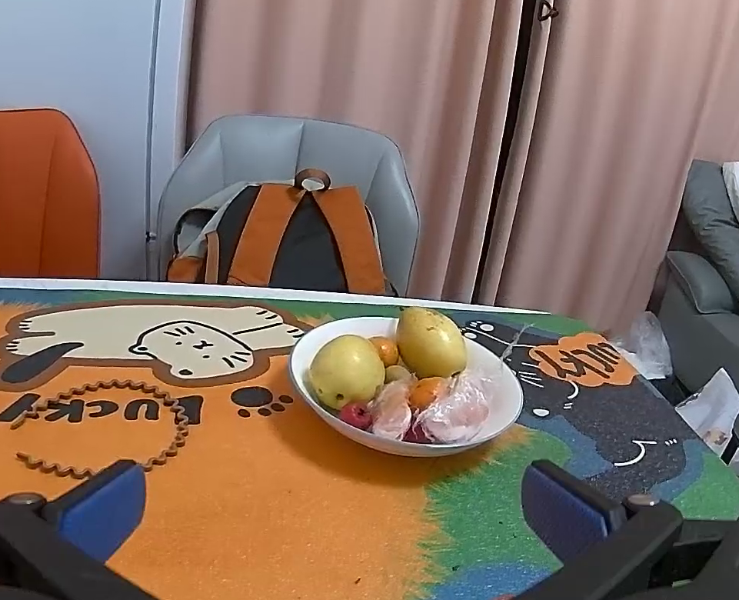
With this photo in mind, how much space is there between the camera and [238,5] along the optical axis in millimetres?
1463

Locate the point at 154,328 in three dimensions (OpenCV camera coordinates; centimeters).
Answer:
(-22.6, 2.8, 57.2)

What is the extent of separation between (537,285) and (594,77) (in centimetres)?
76.9

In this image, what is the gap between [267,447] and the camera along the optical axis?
0.435 meters

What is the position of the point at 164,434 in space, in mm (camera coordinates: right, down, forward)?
(-162, 106, 425)

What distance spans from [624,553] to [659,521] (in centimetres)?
1.3

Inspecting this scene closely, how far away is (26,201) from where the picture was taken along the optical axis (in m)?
1.001

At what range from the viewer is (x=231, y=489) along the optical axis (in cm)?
38.5

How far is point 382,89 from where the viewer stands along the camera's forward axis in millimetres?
1639

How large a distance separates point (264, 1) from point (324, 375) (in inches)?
55.52

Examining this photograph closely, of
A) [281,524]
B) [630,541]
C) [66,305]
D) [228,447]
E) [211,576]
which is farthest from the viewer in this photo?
[66,305]

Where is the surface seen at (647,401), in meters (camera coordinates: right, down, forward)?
(0.320, 0.112, 0.594)

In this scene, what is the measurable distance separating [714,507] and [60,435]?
0.569 meters

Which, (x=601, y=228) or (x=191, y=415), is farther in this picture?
(x=601, y=228)

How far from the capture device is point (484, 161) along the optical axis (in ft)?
5.811

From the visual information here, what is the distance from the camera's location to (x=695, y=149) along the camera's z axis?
1.970 m

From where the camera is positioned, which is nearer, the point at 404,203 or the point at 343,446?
the point at 343,446

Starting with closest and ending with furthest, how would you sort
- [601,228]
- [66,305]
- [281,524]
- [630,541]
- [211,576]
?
[630,541], [211,576], [281,524], [66,305], [601,228]

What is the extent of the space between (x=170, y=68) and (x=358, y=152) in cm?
45.4

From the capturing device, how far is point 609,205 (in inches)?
76.64

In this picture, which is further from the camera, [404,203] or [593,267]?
[593,267]

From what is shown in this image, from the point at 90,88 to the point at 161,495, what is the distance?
1.015m

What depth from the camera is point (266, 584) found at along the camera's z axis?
1.030 feet
